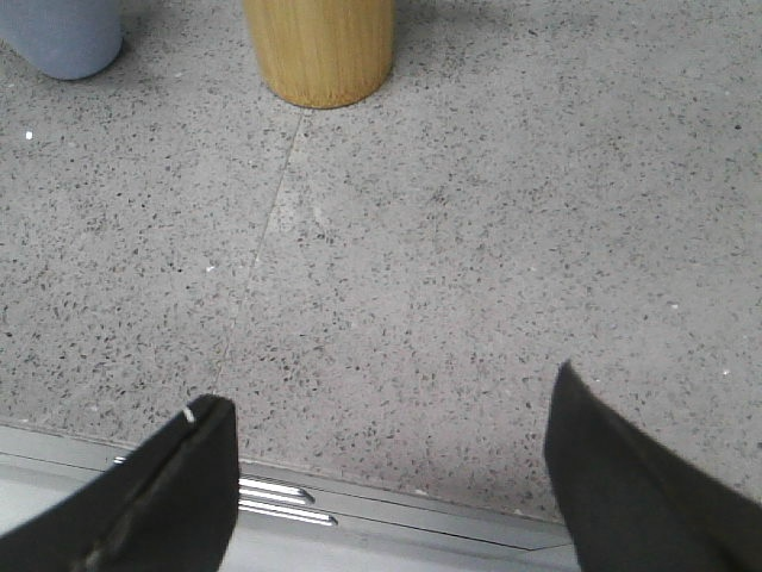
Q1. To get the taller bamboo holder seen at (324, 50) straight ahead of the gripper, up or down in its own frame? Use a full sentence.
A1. In the end effector's frame, the vertical direction toward the taller bamboo holder seen at (324, 50) is up.

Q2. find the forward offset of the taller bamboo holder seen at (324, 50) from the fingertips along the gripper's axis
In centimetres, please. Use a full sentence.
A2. Along the tool axis, the taller bamboo holder seen at (324, 50) sits beyond the tool tip by 21.9 centimetres.

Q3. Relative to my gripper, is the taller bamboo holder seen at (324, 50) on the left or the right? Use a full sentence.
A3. Relative to the gripper, the taller bamboo holder seen at (324, 50) is on the left.

